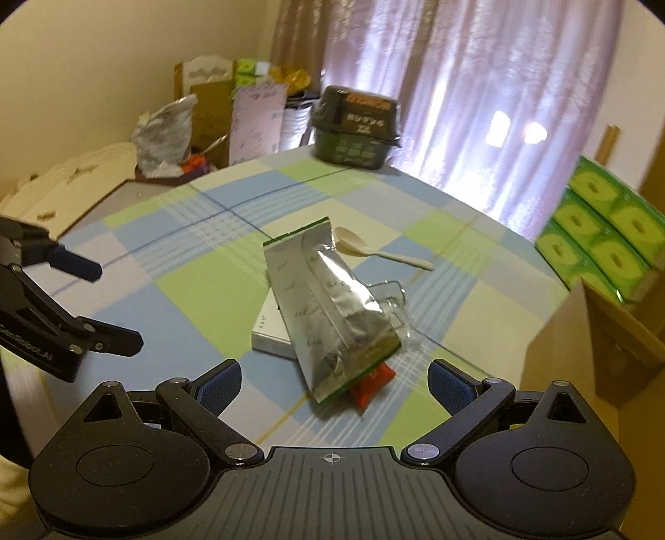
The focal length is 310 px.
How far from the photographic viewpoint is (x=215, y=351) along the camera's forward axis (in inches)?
10.92

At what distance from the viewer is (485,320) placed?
0.388 m

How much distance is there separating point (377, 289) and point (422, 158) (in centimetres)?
138.5

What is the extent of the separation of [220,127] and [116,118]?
0.770 m

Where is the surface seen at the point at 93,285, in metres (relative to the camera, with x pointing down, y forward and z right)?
(-0.002, 0.293, -0.284)

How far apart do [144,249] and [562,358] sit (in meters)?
0.502

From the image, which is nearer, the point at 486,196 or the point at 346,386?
the point at 346,386

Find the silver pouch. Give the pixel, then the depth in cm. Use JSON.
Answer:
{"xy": [328, 307], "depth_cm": 25.2}

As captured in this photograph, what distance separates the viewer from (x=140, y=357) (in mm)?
249

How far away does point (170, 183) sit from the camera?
2.998 ft

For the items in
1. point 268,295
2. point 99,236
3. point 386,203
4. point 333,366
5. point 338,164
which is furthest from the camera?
point 338,164

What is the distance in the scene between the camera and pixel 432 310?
0.383 m

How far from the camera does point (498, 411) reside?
0.069 metres

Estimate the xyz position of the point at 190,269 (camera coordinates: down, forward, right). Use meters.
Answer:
(-0.022, 0.351, -0.171)

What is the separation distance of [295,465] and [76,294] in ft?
1.218

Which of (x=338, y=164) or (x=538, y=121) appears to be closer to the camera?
(x=338, y=164)

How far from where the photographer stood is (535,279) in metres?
0.500

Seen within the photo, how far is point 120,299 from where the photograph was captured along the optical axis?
29.2 cm
